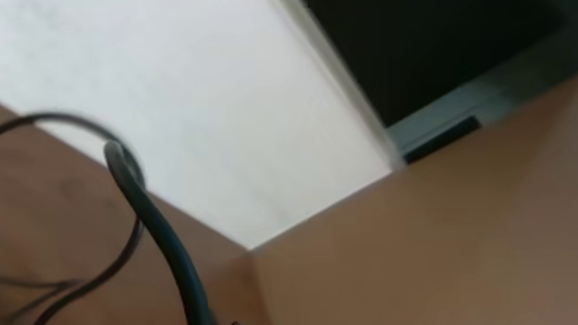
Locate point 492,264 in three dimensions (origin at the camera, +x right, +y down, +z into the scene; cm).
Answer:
(33.5, 17.2, 89.6)

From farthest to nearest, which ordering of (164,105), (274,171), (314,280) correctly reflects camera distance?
(314,280) → (274,171) → (164,105)

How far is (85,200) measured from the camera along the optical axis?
675 millimetres

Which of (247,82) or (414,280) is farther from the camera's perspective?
(414,280)

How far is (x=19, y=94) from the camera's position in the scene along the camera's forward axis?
617 mm

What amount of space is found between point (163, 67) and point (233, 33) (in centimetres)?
10.4

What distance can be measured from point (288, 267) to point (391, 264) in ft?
0.710

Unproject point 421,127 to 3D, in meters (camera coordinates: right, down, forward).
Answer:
(0.259, -0.069, 1.077)

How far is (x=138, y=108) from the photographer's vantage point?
708mm

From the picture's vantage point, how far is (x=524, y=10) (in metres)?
0.987

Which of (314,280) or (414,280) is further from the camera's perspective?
(314,280)

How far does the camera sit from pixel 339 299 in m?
0.994

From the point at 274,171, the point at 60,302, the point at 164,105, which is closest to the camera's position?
the point at 60,302

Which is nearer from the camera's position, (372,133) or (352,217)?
(372,133)

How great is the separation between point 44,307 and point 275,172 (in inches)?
20.13

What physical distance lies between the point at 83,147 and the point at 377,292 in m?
0.589

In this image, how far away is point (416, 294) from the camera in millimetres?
933

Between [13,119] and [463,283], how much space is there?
75.7 centimetres

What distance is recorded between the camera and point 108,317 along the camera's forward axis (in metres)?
0.592

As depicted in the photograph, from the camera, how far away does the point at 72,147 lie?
713 millimetres

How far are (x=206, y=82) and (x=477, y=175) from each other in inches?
21.05

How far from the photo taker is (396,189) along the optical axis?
103.5 centimetres

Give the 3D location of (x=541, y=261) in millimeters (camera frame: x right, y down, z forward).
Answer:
(396, 159, 865)
